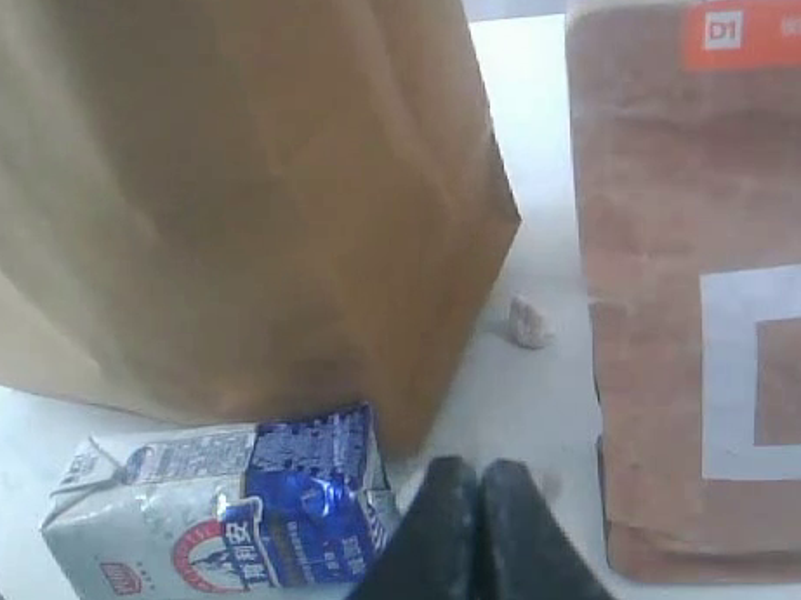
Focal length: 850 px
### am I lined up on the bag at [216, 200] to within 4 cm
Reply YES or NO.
NO.

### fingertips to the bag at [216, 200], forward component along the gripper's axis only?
146 mm ahead.

